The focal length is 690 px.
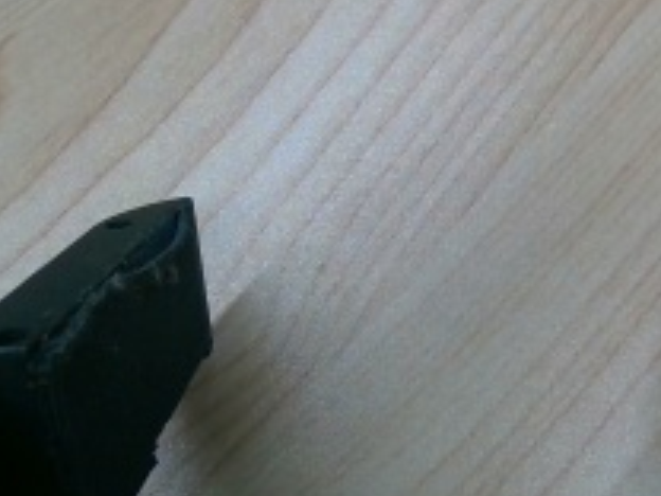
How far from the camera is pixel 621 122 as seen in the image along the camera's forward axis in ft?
0.36

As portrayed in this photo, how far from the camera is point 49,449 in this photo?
0.07 metres

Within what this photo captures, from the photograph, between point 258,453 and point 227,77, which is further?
point 227,77

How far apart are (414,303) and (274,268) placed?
0.87 inches

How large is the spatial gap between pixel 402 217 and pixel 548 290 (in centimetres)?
2.5

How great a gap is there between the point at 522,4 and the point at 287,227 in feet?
0.20

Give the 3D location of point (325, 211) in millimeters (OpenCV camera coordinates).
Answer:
(0, -6, 110)

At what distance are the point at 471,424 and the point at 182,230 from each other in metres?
0.05

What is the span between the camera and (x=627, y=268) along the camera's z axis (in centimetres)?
9.9

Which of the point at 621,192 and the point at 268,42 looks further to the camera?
the point at 268,42

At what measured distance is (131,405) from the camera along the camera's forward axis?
76 millimetres

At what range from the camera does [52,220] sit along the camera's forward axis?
0.382 feet

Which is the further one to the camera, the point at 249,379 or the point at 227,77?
the point at 227,77

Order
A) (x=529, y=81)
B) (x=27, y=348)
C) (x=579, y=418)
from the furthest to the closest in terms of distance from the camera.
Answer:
(x=529, y=81) > (x=579, y=418) > (x=27, y=348)

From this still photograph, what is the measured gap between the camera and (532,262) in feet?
0.33

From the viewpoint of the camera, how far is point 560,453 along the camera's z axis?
0.294 ft

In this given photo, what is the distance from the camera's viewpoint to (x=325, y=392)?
0.10 meters

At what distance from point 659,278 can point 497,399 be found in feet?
0.10

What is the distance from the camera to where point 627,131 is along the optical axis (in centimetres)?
10.9

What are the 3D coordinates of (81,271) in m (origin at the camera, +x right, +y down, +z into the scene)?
(-0.025, 0.002, 0.076)

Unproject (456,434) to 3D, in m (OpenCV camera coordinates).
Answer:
(0.017, 0.026, 0.093)

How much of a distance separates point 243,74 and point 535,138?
52mm

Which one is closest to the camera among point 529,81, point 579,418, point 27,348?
point 27,348
